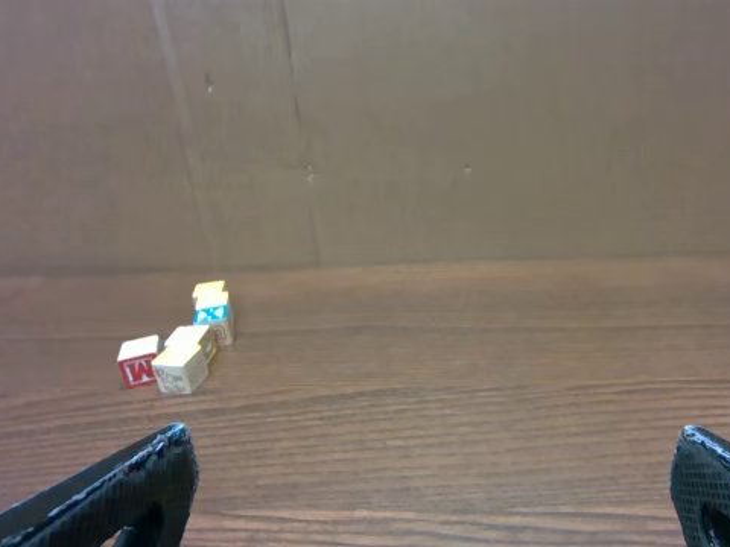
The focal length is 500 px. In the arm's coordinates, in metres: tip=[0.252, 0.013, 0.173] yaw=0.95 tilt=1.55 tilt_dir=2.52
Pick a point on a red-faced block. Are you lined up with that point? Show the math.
Red-faced block: pixel (139, 350)
Where the gripper would land if it went straight down: below the picture
Gap right in the picture ≈ -0.263 m
Gap up in the picture ≈ 0.279 m
Picture right, in the arm's axes = (cos(yaw), sin(yaw)) = (cos(0.95), sin(0.95)) = (0.582, 0.813)
Picture up, in the arm's axes = (-sin(yaw), cos(yaw)) = (-0.813, 0.582)
Move = gap right · picture right + gap up · picture up = -0.263 · (0.582, 0.813) + 0.279 · (-0.813, 0.582) = (-0.380, -0.051) m
New position = tip + move = (0.252, 0.013) + (-0.380, -0.051) = (-0.128, -0.038) m
Distance to move = √((-0.380)² + (-0.051)²) = 0.383 m
Lined up (within 0.02 m)? 0.383 ≥ 0.02, so no
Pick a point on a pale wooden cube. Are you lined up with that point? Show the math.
Pale wooden cube: pixel (180, 363)
Where the gripper would land if it went straight down: below the picture
Gap right in the picture ≈ -0.217 m
Gap up in the picture ≈ 0.258 m
Picture right, in the arm's axes = (cos(yaw), sin(yaw)) = (cos(0.95), sin(0.95)) = (0.582, 0.813)
Picture up, in the arm's axes = (-sin(yaw), cos(yaw)) = (-0.813, 0.582)
Move = gap right · picture right + gap up · picture up = -0.217 · (0.582, 0.813) + 0.258 · (-0.813, 0.582) = (-0.336, -0.026) m
New position = tip + move = (0.252, 0.013) + (-0.336, -0.026) = (-0.084, -0.013) m
Distance to move = √((-0.336)² + (-0.026)²) = 0.337 m
Lined up (within 0.02 m)? 0.337 ≥ 0.02, so no
